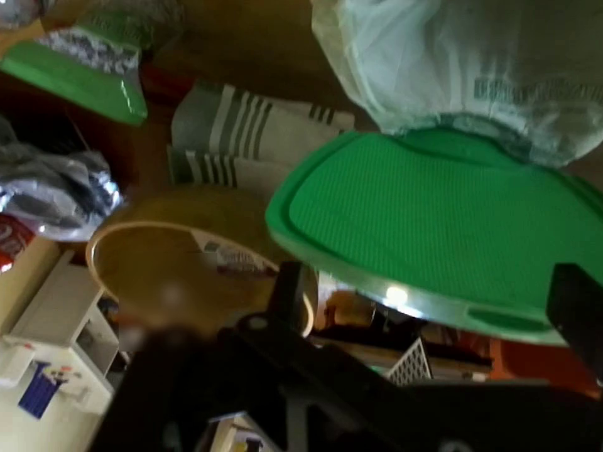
> Give the depth of pixel (585, 61) relative to the camera.
35.4 cm
> Give the depth of pixel (304, 107) relative to the camera.
54.4 cm
> Give the depth of pixel (119, 335) relative to the camera.
330.6 cm
> Give the depth of pixel (331, 221) relative to the camera.
29.5 cm
> Give the depth of pixel (63, 250) relative to the camera.
296.6 cm
> Give the depth of pixel (569, 107) relative to the camera.
35.6 cm
> From the camera, how far is pixel (399, 184)?
34.2 cm
